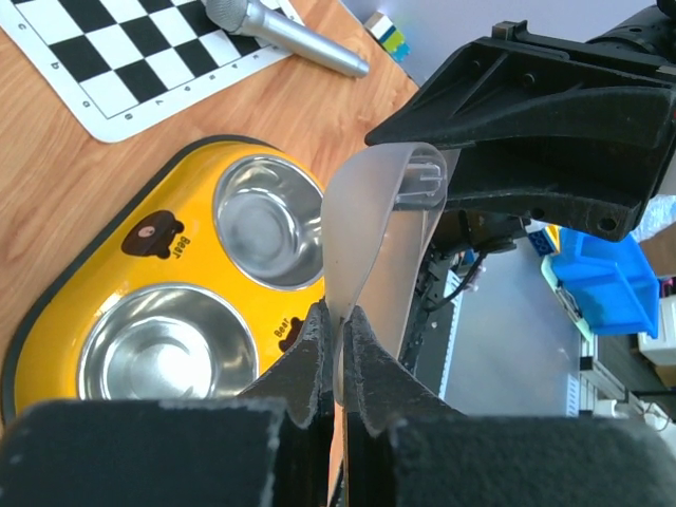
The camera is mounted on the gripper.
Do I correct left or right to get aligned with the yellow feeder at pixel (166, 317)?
left

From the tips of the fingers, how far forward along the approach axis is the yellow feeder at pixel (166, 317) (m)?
0.12

